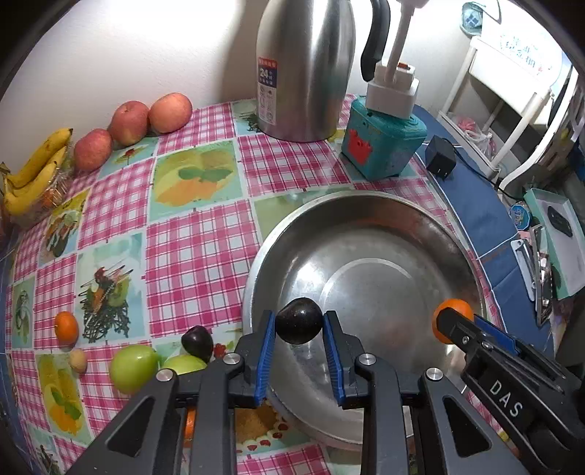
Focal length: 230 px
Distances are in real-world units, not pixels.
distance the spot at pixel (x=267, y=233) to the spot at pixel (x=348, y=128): 16.5 cm.
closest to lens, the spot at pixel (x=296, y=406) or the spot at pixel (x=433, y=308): The spot at pixel (x=296, y=406).
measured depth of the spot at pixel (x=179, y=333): 17.2 cm.
